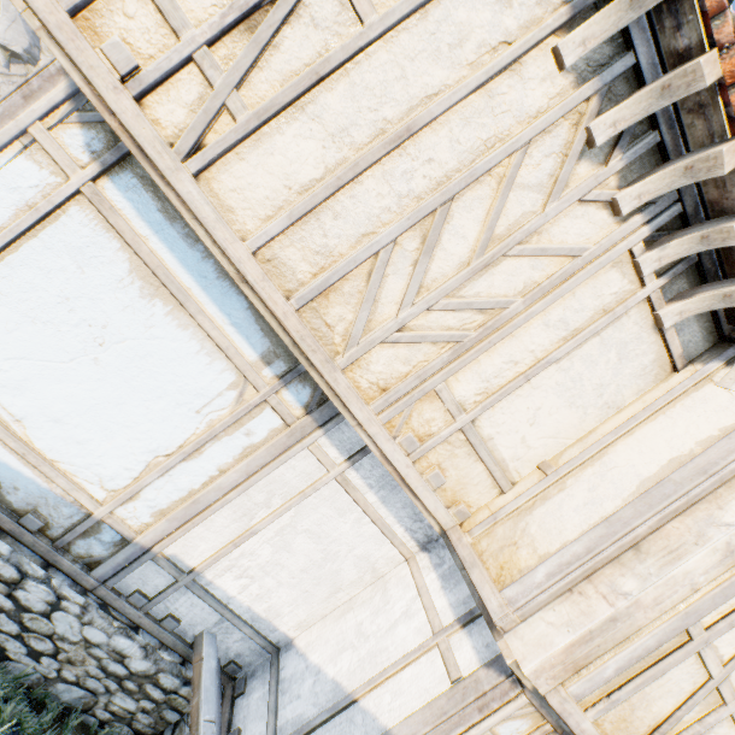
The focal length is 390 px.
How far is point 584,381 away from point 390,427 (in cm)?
166

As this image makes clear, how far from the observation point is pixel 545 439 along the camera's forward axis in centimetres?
329

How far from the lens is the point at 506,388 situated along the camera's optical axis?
9.96 feet

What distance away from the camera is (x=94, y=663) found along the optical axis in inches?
140

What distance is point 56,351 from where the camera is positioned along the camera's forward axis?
2.96m

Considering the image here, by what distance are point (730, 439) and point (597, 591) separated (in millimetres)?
1354

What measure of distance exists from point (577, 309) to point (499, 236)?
0.88m

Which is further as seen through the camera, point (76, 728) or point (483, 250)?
point (76, 728)

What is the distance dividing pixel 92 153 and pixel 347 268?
193 cm

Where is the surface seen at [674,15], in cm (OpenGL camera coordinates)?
(177, 203, -225)

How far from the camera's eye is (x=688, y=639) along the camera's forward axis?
2.50 m

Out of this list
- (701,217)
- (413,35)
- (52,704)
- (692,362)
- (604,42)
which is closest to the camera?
(413,35)

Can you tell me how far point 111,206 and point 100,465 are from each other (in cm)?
210

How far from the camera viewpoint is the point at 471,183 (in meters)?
2.58

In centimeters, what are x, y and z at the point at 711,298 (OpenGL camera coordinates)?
(259, 52, -291)

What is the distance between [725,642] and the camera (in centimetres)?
260

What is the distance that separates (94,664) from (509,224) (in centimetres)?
524

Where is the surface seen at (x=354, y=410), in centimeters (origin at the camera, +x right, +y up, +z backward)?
(-9, -32, -284)

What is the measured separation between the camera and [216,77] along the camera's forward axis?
2153 millimetres

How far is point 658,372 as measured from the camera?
130 inches

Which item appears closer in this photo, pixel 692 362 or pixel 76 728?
pixel 692 362

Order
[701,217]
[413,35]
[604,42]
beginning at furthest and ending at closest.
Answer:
[701,217] → [604,42] → [413,35]

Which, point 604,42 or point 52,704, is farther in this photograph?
point 52,704
